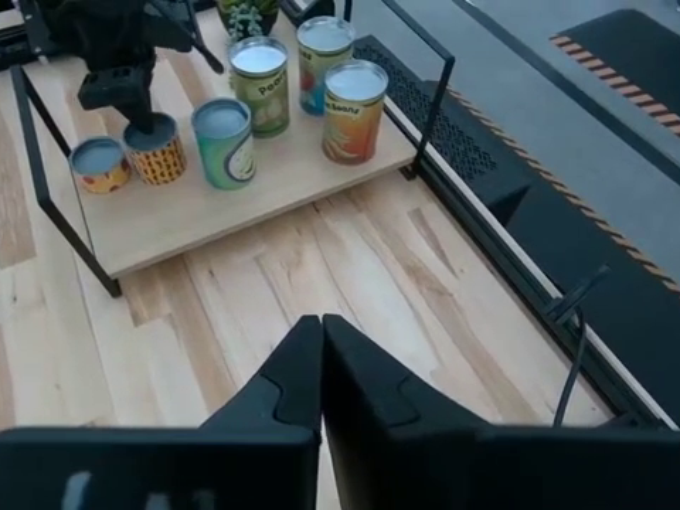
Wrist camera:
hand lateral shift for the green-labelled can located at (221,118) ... 0.073 m left
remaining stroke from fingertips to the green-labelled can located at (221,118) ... 0.440 m
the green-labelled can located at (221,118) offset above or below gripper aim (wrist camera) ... 0.022 m up
